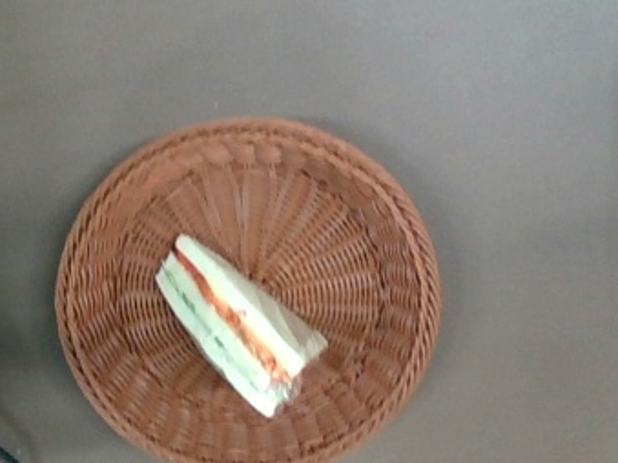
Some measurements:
| basket position in the image | (115, 367) |
| sensor-to-sandwich distance | 19.6 in. |
